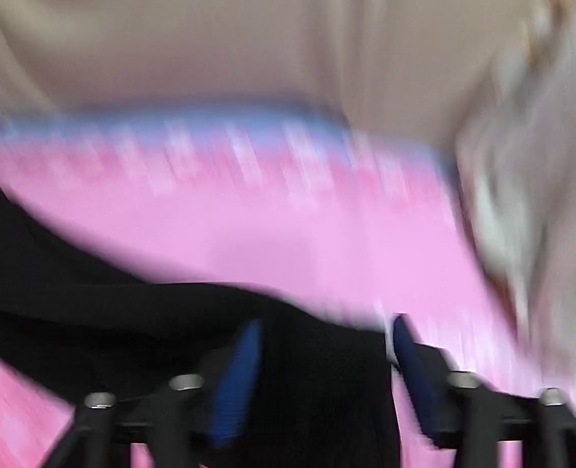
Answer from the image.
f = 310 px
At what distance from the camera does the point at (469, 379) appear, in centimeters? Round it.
approximately 7 centimetres
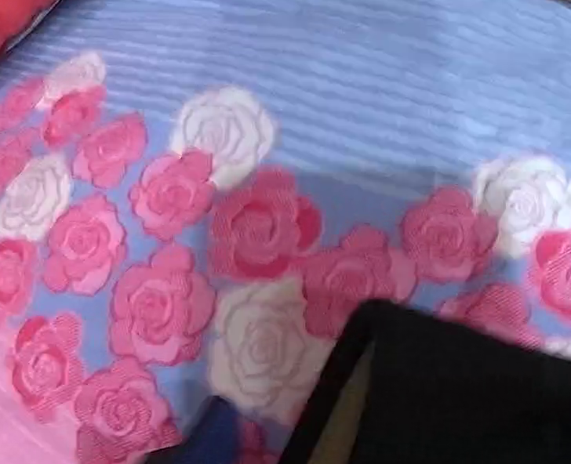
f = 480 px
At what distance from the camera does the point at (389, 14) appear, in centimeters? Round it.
approximately 20 centimetres
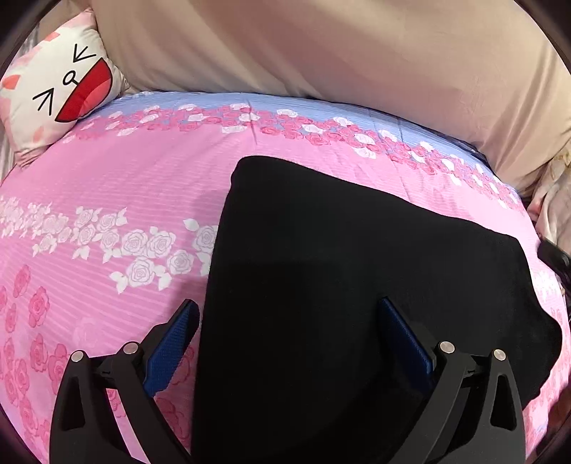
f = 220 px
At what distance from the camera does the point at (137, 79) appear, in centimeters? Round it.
approximately 35 centimetres
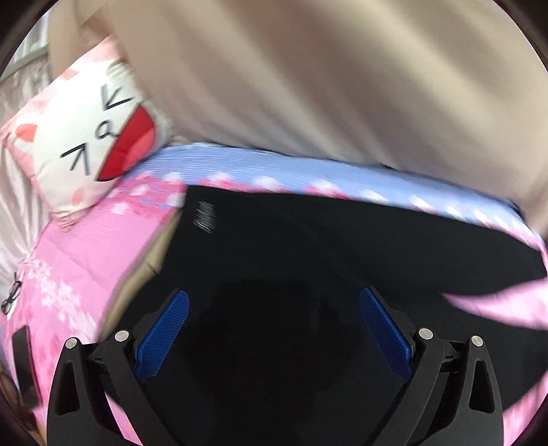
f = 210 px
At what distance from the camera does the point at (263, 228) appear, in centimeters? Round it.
approximately 28 centimetres
